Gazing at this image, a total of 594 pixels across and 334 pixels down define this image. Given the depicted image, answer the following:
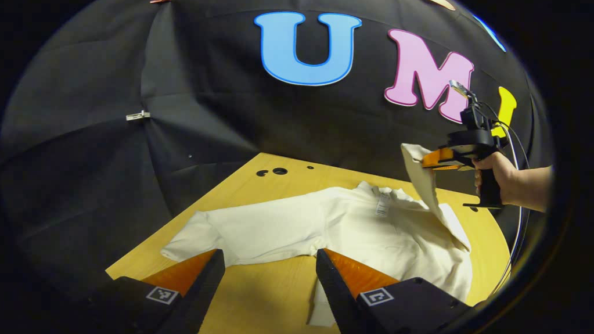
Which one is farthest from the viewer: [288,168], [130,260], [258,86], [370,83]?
[288,168]

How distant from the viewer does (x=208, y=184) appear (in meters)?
0.757

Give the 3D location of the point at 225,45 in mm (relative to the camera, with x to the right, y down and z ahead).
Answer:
(-233, -493, 490)

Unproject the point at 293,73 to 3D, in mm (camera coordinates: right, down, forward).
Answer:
(-2, -333, 517)

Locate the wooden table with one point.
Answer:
(250, 311)

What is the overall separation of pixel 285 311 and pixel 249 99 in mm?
695

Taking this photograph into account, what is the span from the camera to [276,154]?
77.4cm

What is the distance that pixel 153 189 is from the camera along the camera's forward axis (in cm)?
56.6

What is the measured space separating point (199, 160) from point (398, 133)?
0.788 m

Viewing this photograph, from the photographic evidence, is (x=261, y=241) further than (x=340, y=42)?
No

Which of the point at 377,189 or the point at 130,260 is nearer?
the point at 130,260

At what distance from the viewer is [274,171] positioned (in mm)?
660

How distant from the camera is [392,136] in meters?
0.577

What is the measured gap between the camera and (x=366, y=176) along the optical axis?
687 mm

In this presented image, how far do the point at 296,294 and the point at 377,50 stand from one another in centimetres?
69.7

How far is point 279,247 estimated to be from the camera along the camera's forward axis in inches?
12.89

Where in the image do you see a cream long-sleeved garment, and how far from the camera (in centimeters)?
[366, 236], 38.0 centimeters

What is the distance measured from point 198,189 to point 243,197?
0.377m

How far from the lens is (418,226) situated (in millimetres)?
402
